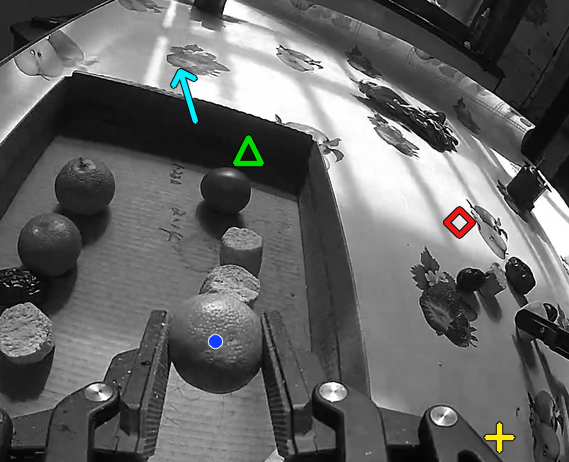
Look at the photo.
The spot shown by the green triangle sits 287 mm from the camera.
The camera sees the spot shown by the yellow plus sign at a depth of 217 mm.
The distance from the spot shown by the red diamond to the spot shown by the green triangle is 254 mm.
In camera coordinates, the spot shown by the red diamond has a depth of 387 mm.
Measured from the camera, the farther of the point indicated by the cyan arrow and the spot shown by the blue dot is the point indicated by the cyan arrow.
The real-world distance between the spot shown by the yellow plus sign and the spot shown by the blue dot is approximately 256 mm.
